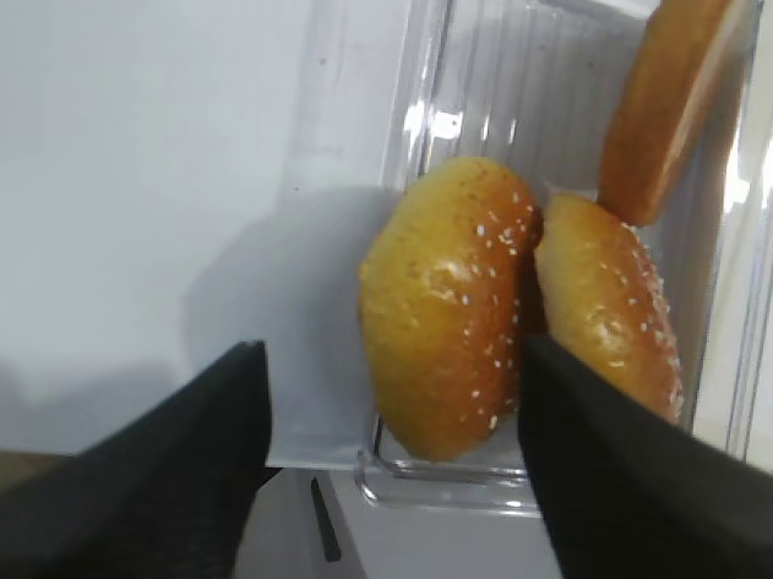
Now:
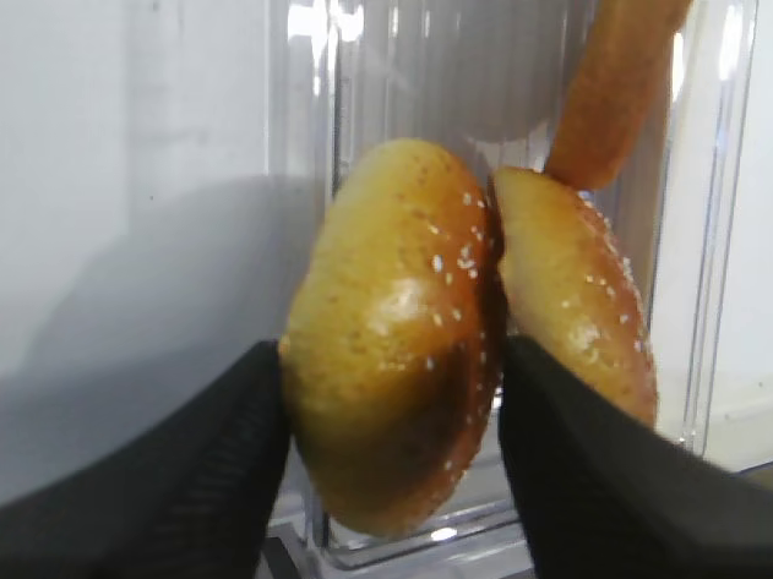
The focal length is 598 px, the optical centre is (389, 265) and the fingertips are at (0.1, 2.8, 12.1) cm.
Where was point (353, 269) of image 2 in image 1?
[418, 222]
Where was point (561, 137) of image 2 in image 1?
[604, 169]
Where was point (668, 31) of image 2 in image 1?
[682, 86]
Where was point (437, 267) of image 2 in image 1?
[480, 233]
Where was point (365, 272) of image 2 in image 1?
[427, 225]
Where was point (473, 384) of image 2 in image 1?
[504, 337]
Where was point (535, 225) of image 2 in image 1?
[569, 225]
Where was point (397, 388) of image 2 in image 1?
[437, 310]
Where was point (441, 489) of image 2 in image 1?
[469, 414]
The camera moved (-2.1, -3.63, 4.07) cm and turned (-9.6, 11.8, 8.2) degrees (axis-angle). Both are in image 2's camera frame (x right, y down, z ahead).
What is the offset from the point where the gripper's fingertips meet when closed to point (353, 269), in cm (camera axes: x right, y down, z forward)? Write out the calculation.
Match in image 1: (418, 222)
Lens distortion: small
With the camera's turn undone = (418, 222) rotated by (9.6, -11.8, -8.2) degrees = (279, 123)
Disparity in y = 123 - 269 = -146 px
Pixels from centre = 123 - 265 = -142 px
Depth = (focal length · move down - pixels from centre · move ahead) / disparity = (598 · (-3.63) - (-142) · 4.07) / (-146) = (-2170.74 - (-577.94)) / (-146) = -1592.8 / (-146) = 10.9 cm
Right of the camera = (x - centre x) · depth / focal length = (353 - 389) · 10.9 / 598 = -0.7 cm
Down from the camera = (y - centre y) · depth / focal length = (269 - 265) · 10.9 / 598 = 0.1 cm
Offset = (right, down, depth) - fingertips = (-0.7, 0.1, 10.9) - (0.1, 2.8, 12.1) = (-0.8, -2.7, -1.2) cm
Is that point where the fingertips would close? no
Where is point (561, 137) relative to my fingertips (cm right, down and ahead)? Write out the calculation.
Match in image 1: (604, 169)
Lens distortion: small
With the camera's turn undone = (604, 169) rotated by (9.6, -11.8, -8.2) degrees = (457, 48)
Disparity in x = 457 - 561 = -104 px
Pixels from centre = 457 - 389 = 68 px
Depth = (focal length · move right - pixels from centre · move ahead) / disparity = (598 · (-2.1) - 68 · 4.07) / (-104) = (-1255.8 - 276.76) / (-104) = -1532.56 / (-104) = 14.7 cm
Right of the camera = (x - centre x) · depth / focal length = (561 - 389) · 14.7 / 598 = 4.2 cm
Down from the camera = (y - centre y) · depth / focal length = (137 - 265) · 14.7 / 598 = -3.1 cm
Offset = (right, down, depth) - fingertips = (4.2, -3.1, 14.7) - (0.1, 2.8, 12.1) = (4.1, -5.9, 2.6) cm
Is that point where the fingertips would close? no
